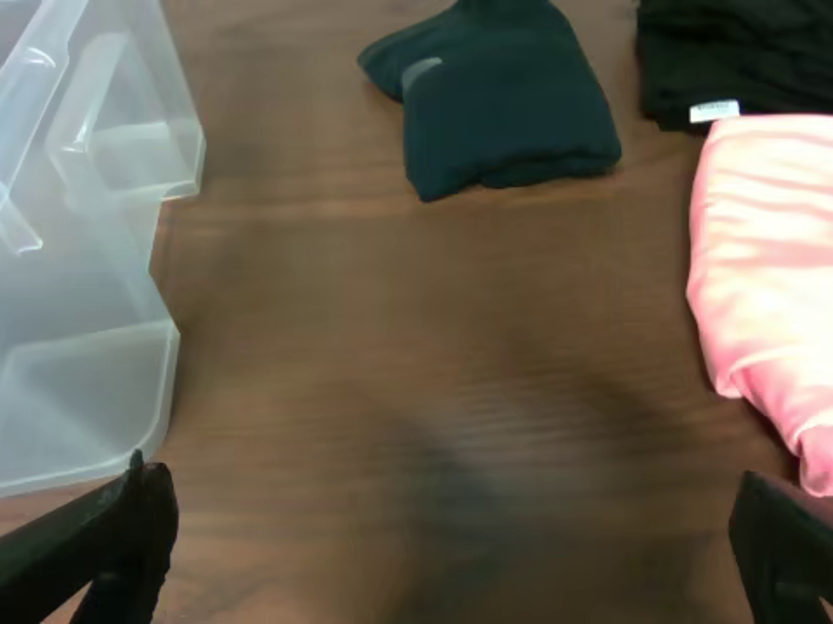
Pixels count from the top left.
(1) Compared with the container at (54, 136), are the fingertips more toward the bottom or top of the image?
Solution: bottom
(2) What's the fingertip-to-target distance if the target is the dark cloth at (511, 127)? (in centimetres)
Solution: 24.9 centimetres
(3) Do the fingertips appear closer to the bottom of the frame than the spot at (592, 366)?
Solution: yes
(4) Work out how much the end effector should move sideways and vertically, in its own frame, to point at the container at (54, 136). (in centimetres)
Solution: left 13.7 centimetres, up 4.6 centimetres
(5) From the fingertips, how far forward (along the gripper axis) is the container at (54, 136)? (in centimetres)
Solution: 12.6 centimetres
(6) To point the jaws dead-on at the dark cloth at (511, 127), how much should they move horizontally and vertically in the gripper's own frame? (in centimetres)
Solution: right 2.9 centimetres, up 3.5 centimetres
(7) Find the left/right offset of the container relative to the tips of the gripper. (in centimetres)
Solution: left 13.7 centimetres
